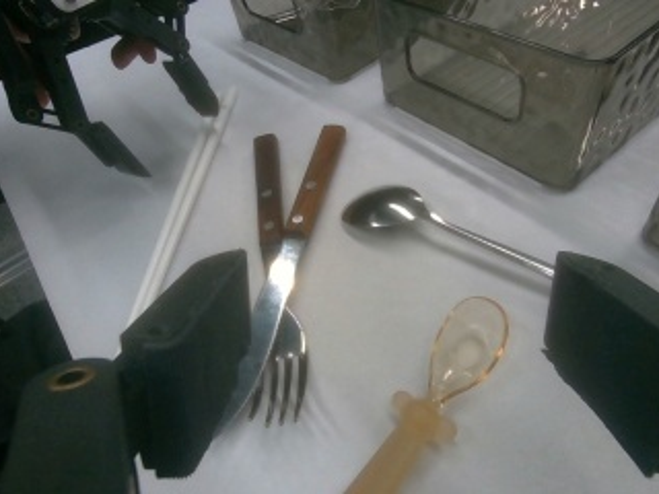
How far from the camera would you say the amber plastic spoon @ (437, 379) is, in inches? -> approx. 7.3 inches
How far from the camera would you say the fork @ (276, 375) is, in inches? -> approx. 7.7 inches
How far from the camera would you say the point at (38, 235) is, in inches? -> approx. 11.6 inches
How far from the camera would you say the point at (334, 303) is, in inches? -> approx. 8.6 inches
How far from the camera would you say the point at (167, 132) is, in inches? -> approx. 13.6 inches
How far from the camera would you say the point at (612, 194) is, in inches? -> approx. 9.0 inches
